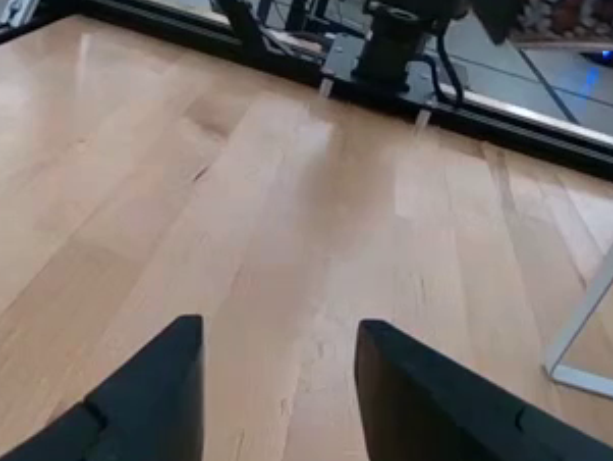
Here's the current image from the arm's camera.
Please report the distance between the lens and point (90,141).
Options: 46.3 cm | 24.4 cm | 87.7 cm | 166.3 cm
46.3 cm
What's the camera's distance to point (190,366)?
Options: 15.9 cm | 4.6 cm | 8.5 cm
8.5 cm
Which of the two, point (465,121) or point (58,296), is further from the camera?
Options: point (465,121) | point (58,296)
point (465,121)
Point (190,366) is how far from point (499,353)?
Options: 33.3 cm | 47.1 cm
33.3 cm
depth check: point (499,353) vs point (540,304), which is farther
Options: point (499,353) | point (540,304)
point (540,304)
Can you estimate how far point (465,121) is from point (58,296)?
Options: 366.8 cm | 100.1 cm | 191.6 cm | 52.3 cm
52.3 cm
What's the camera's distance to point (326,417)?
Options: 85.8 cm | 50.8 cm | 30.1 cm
30.1 cm
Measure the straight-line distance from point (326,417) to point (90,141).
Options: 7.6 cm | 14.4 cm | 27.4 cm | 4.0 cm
27.4 cm
